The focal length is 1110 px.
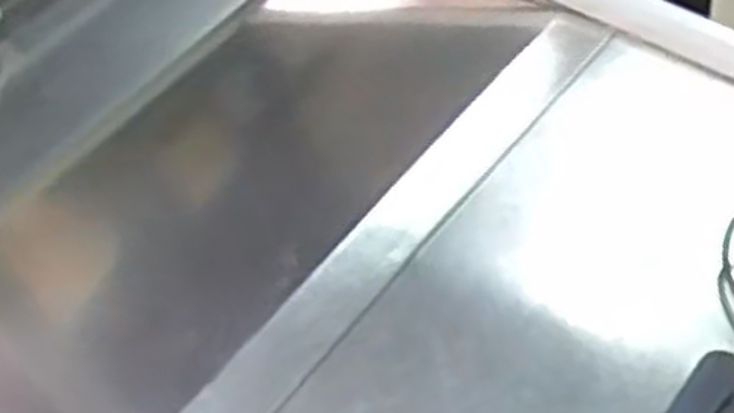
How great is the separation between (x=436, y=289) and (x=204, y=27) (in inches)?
19.51

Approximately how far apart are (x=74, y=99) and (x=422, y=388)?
0.557 m

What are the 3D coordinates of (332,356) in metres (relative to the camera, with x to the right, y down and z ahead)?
(-0.022, 0.097, 0.732)

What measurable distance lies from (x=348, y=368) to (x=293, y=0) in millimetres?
543

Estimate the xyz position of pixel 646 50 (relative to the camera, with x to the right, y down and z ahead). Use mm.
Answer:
(225, -126, 883)

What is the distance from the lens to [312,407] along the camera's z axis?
28.13 inches

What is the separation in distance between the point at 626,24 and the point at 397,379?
1.167 ft

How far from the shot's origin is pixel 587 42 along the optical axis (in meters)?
0.913

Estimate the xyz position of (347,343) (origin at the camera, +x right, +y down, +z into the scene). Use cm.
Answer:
(-1.2, 8.9, 73.7)

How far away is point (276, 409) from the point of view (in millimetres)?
716

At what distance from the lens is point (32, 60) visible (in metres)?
1.097

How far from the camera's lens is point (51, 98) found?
1110mm

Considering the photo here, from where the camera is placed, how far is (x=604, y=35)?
0.895 m

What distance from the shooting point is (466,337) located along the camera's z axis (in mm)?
741

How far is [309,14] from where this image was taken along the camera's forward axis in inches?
46.07

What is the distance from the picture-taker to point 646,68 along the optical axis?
0.889 meters
